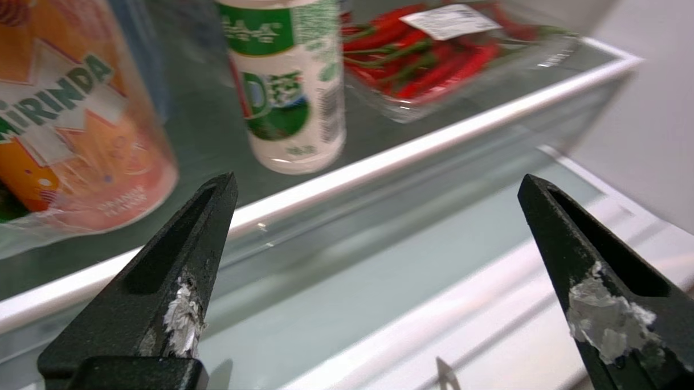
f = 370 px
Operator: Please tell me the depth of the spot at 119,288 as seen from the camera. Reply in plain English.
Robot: The depth of the spot at 119,288 is 0.073 meters.
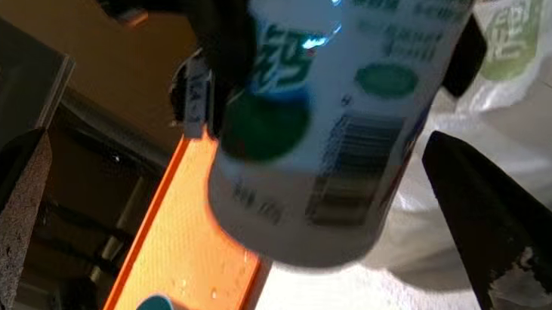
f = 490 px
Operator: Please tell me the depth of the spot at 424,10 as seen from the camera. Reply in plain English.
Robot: The depth of the spot at 424,10 is 0.102 meters.
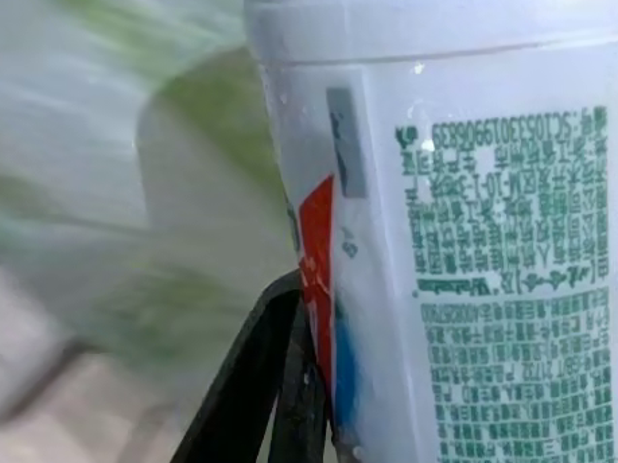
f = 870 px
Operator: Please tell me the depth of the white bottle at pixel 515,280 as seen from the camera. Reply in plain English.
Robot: The depth of the white bottle at pixel 515,280 is 0.073 meters.
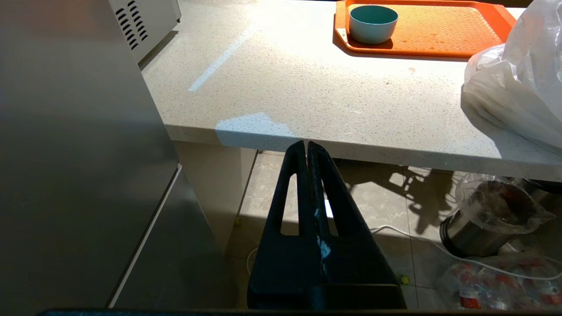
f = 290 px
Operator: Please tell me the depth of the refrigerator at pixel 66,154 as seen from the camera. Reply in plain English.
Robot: The depth of the refrigerator at pixel 66,154 is 0.258 meters.
